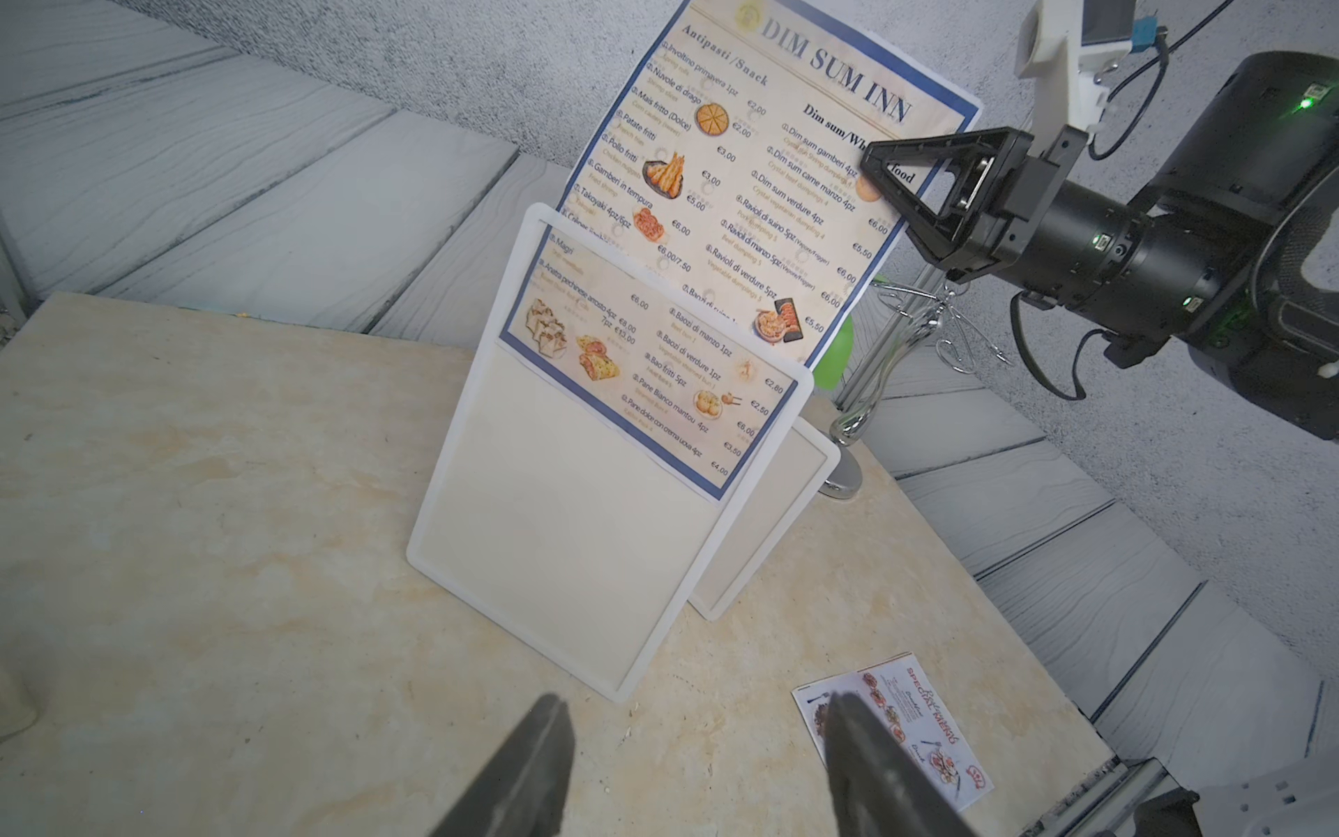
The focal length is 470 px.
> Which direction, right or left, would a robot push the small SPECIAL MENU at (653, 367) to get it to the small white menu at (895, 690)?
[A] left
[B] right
B
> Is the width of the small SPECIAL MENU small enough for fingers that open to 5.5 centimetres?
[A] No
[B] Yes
A
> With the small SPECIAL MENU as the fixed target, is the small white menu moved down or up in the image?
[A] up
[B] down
A
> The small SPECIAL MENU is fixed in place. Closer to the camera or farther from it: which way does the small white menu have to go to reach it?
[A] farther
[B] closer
B
